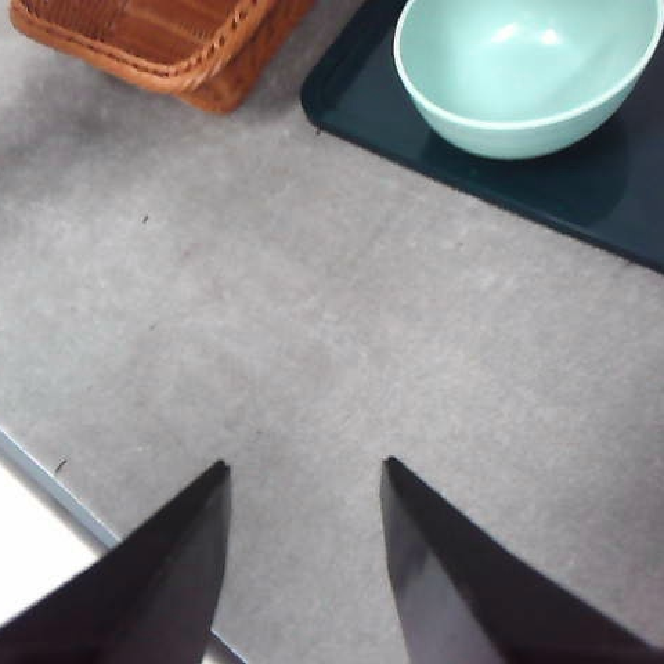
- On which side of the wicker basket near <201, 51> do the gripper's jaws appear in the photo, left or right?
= right
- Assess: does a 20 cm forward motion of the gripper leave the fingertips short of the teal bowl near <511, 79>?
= yes
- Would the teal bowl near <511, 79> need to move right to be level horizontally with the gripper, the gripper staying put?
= no
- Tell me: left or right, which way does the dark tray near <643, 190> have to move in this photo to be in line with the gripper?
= left
